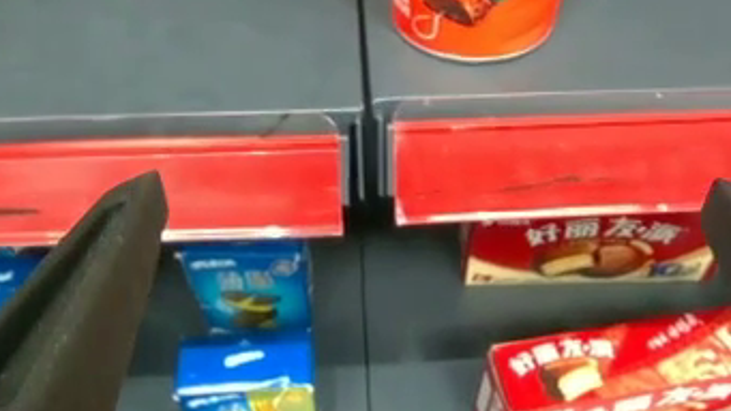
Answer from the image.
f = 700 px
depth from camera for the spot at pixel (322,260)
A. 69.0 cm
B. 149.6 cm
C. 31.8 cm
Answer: A
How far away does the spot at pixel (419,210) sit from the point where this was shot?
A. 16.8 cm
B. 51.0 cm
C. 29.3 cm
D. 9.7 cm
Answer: C
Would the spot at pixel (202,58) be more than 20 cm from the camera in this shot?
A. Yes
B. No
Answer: A
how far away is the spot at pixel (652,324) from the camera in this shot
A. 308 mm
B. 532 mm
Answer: B
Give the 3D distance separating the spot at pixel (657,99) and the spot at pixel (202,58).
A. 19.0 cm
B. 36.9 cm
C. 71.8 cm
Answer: A
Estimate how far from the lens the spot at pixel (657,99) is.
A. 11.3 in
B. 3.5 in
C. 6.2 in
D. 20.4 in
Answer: A
